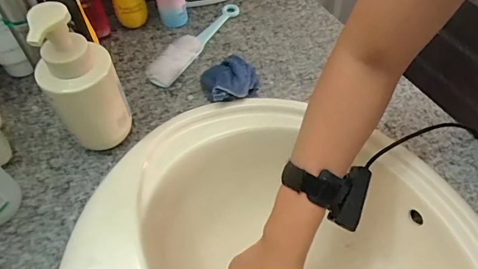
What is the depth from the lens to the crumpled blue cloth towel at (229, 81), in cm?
57.1
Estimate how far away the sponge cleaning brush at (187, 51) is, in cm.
63.3
